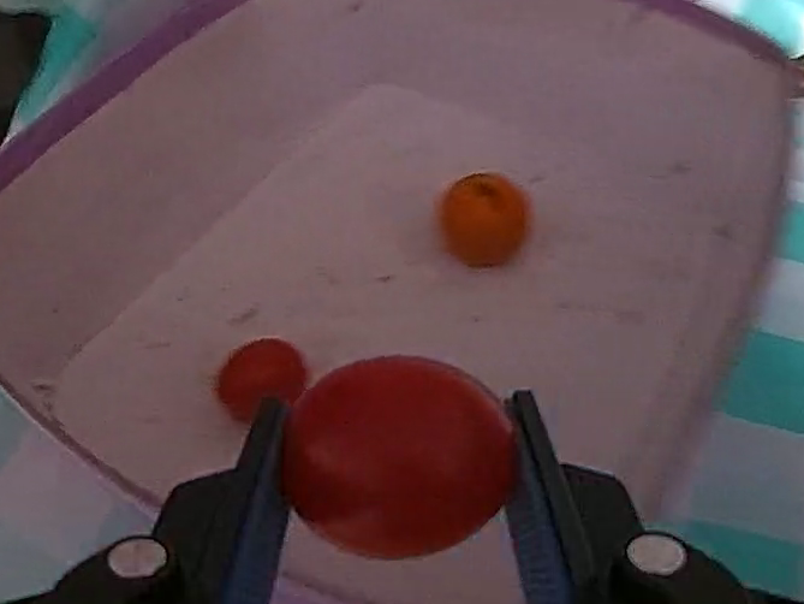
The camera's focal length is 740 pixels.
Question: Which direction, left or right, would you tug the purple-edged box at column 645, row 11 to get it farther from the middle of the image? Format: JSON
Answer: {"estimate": "right"}

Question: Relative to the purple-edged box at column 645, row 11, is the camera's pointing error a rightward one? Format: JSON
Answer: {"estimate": "no"}

